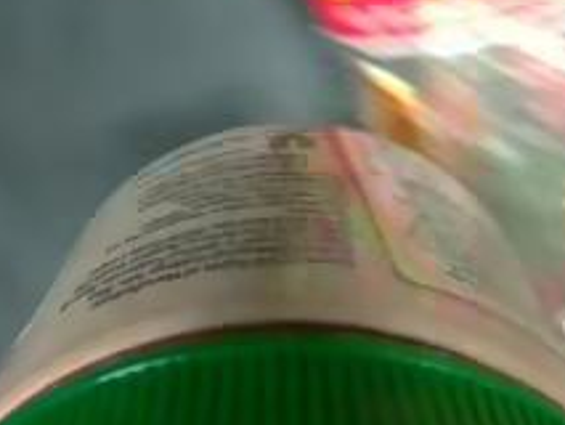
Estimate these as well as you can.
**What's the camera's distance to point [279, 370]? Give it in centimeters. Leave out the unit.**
6.4

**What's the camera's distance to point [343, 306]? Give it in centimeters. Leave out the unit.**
7.0

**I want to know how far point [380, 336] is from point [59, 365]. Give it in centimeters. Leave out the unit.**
2.6

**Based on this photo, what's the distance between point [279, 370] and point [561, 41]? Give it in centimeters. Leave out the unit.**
8.7

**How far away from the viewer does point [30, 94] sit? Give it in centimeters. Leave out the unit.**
16.8

